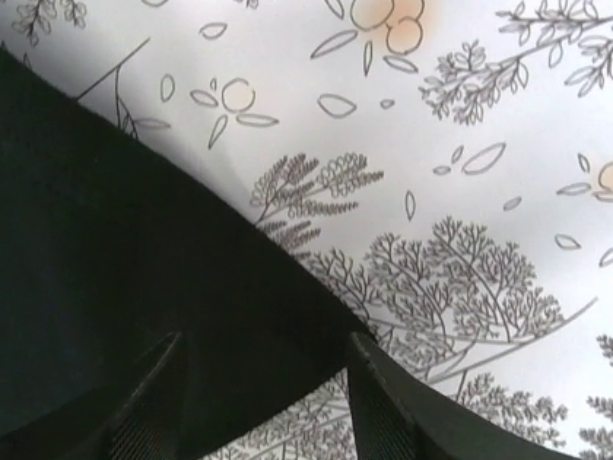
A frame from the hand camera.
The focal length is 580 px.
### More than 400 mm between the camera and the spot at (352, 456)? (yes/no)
no

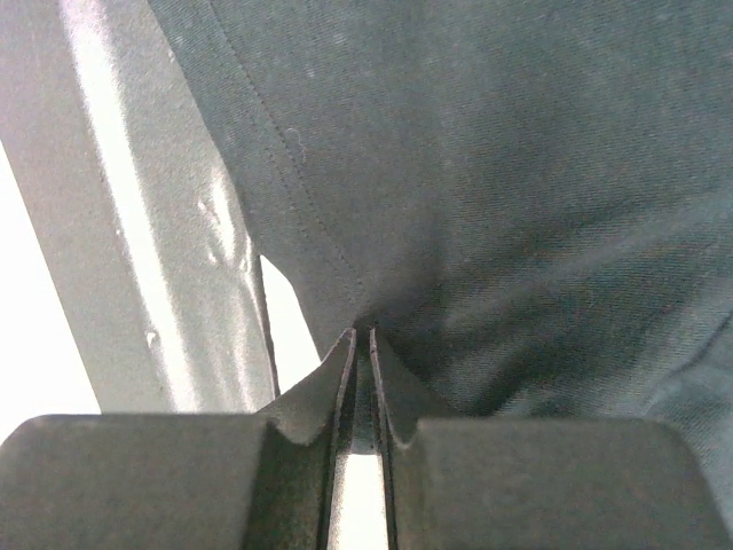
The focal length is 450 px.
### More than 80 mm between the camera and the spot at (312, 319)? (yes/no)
yes

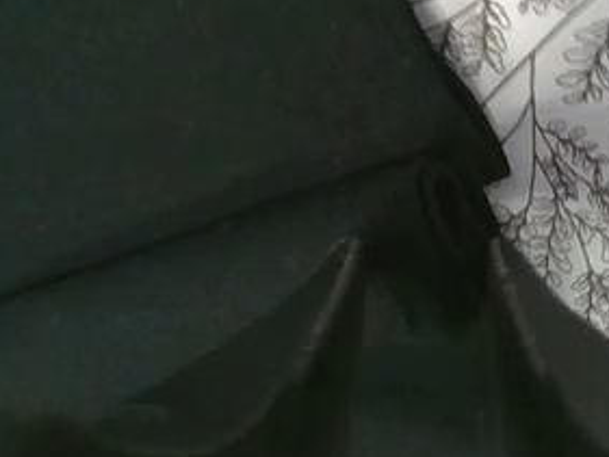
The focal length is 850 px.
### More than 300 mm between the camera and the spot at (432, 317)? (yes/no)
no

